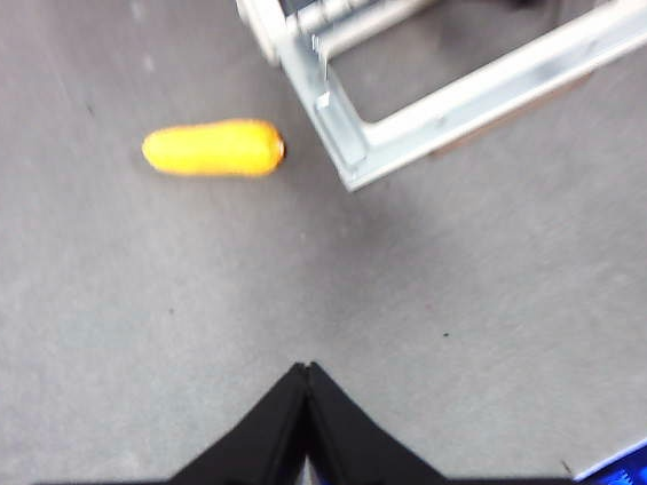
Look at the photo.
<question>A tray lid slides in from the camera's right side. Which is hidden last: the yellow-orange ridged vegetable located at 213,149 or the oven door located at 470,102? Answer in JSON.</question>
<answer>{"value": "the yellow-orange ridged vegetable"}</answer>
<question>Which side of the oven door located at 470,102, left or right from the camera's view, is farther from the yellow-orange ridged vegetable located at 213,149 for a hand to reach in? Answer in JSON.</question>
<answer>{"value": "right"}</answer>
